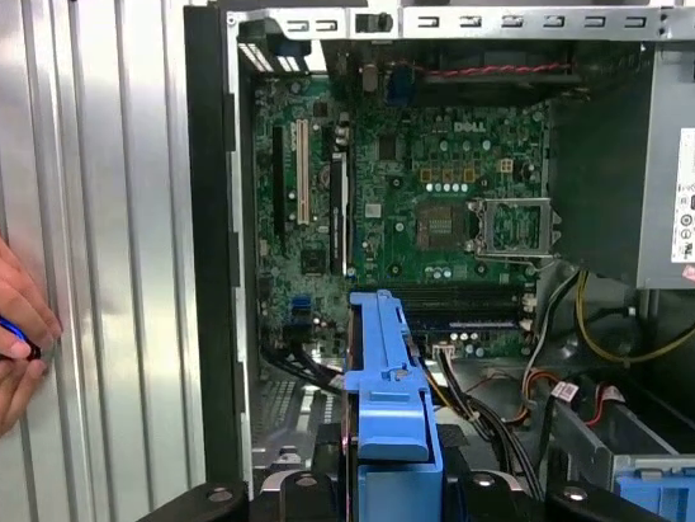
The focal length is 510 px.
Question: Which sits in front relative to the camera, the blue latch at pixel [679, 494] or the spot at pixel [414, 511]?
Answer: Closer: the spot at pixel [414, 511]

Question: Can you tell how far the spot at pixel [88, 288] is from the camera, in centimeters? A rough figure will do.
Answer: It's 46 centimeters away.

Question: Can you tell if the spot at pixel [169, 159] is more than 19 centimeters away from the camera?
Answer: yes

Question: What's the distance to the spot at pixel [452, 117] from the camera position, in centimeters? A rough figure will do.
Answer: Estimated at 42 centimeters.

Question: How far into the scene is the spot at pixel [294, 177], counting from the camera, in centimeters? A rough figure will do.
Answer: It's about 42 centimeters away.

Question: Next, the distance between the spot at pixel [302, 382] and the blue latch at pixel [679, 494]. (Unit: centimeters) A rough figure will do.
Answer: Around 28 centimeters, point to point.

